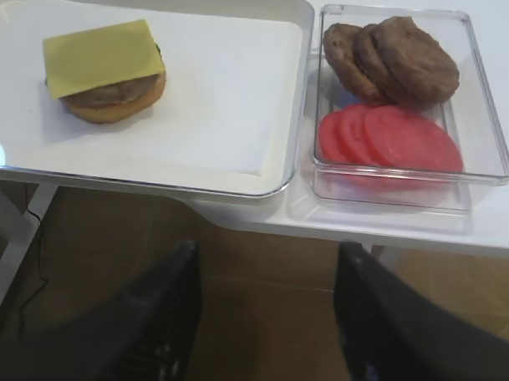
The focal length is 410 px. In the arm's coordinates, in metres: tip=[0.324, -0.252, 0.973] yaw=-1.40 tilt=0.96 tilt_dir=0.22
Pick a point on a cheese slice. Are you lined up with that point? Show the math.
Cheese slice: pixel (100, 57)
Spot straight below the gripper: (283, 367)
Error right in the picture ≈ -0.148 m
Error up in the picture ≈ 0.237 m
Picture right, in the arm's axes = (cos(yaw), sin(yaw)) = (cos(-1.40), sin(-1.40)) = (0.170, -0.985)
Picture up, in the arm's axes = (-sin(yaw), cos(yaw)) = (0.985, 0.170)
Move = error right * picture right + error up * picture up = -0.148 * (0.170, -0.985) + 0.237 * (0.985, 0.170) = (0.208, 0.186) m
Target = tip + move = (0.324, -0.252) + (0.208, 0.186) = (0.532, -0.066) m
Distance to move = sqrt(0.208^2 + 0.186^2) = 0.279 m
Lined up (within 0.02 m)? 0.279 >= 0.02, so no
